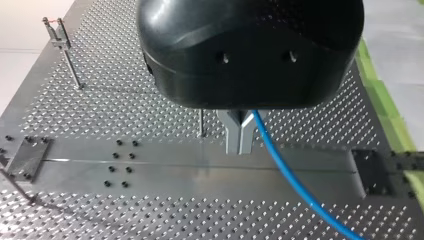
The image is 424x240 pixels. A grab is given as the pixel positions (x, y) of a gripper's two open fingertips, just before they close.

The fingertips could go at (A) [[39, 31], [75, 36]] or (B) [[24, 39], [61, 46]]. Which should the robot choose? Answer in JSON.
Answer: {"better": "A", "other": "misses"}

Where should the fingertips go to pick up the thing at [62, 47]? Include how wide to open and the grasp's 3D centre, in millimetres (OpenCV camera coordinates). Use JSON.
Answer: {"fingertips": [[44, 32], [70, 35]], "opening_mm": 53, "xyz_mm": [-303, -183, 584]}

